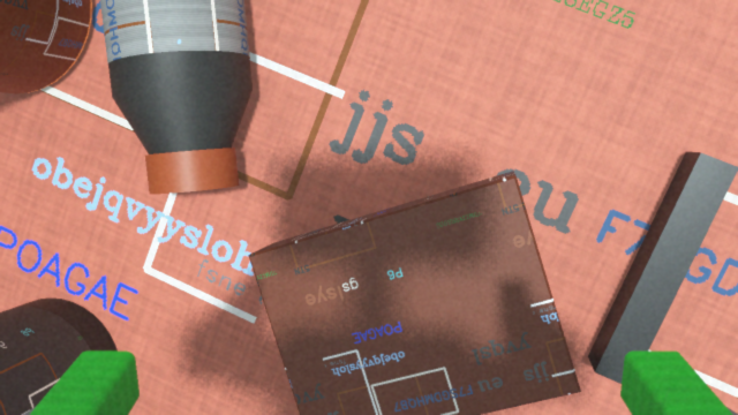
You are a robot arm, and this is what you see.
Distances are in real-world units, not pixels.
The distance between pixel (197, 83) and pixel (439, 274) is 0.096m.
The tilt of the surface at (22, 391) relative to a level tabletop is 90°.
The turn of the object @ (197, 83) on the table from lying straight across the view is 85°.
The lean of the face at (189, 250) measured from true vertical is 90°.
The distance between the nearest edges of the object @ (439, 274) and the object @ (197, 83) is 0.023m.
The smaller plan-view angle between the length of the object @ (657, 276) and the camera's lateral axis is 68°.
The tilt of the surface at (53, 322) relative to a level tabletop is 90°.
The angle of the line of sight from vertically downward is 12°.
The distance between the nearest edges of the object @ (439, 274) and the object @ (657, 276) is 0.006m.
